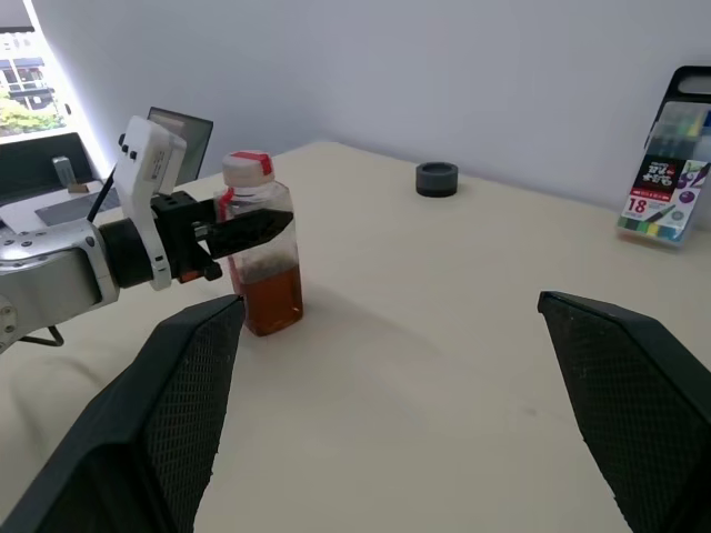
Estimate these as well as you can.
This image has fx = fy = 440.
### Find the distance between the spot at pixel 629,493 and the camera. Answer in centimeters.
About 7.2 centimeters.

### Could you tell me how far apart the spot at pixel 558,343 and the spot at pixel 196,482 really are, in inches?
About 3.1 inches.

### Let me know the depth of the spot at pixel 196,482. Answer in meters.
About 0.071 meters.

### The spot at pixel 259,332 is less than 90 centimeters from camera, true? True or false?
True.

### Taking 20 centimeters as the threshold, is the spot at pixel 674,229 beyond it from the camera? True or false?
True.

